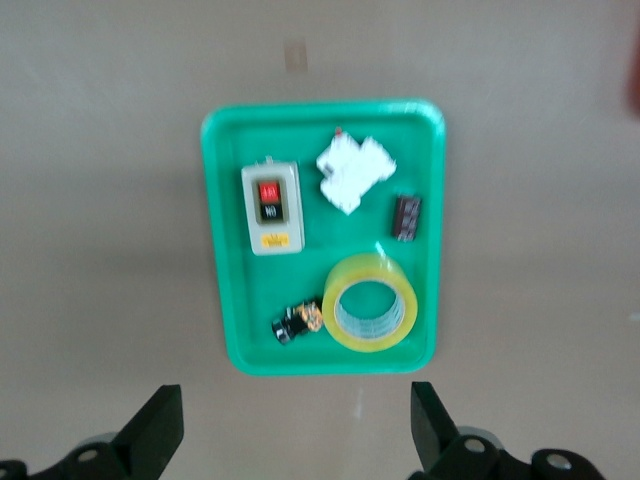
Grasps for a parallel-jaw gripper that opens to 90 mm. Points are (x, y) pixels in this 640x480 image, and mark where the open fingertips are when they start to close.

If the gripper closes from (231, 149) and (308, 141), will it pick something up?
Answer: No

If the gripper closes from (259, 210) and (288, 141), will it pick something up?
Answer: No

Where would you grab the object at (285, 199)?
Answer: [[242, 207], [311, 202]]

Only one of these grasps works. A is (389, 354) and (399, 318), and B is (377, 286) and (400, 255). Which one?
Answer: B

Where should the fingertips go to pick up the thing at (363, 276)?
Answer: [[315, 309], [348, 303]]

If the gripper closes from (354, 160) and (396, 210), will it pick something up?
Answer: No

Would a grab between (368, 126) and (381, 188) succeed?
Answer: Yes

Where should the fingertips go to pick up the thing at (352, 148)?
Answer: [[315, 178], [389, 149]]

